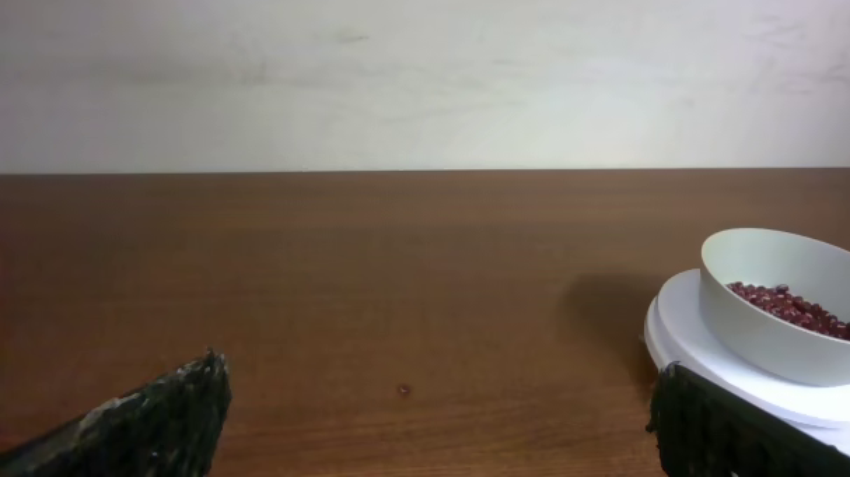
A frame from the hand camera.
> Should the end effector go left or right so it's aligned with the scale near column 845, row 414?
right
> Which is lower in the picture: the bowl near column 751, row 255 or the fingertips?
the fingertips
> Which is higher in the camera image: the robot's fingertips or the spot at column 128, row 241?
the spot at column 128, row 241
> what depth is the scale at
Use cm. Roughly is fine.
25cm
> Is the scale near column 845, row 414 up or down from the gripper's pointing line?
down
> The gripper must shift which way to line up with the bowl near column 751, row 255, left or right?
right
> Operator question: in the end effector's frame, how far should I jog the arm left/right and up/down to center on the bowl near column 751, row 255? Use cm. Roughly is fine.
right 23cm, down 10cm
